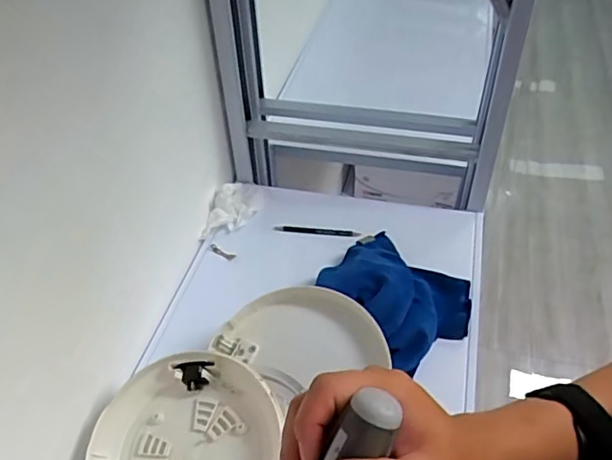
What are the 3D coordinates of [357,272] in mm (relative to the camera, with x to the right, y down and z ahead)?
(65, 55, 708)

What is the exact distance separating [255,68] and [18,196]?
38.9cm

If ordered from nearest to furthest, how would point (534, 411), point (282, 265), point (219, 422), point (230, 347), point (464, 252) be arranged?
point (534, 411) < point (219, 422) < point (230, 347) < point (282, 265) < point (464, 252)

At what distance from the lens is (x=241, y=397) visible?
0.58 m

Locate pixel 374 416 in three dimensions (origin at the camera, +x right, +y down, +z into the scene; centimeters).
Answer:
(3.4, 9.2, 27.1)

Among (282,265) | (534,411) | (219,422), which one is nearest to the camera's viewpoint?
(534,411)

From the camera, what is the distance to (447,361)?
27.74 inches

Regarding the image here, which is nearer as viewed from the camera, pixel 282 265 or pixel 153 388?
pixel 153 388

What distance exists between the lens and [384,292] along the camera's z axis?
0.66m

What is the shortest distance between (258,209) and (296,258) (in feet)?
0.34

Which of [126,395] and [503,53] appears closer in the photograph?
[126,395]

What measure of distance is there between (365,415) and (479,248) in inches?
28.47

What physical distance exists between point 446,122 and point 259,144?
0.994 feet

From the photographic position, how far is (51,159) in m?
0.74

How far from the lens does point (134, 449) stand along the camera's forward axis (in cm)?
58.5

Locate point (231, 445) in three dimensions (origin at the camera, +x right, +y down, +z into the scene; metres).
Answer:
(-0.077, 0.223, 0.566)

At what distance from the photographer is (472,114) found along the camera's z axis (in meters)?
1.94

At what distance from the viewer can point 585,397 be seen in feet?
1.22

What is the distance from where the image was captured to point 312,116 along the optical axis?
36.90 inches

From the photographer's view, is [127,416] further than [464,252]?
No

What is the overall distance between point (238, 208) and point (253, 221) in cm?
3.6

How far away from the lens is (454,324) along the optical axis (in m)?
0.72

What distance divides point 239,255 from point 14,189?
31.2 centimetres
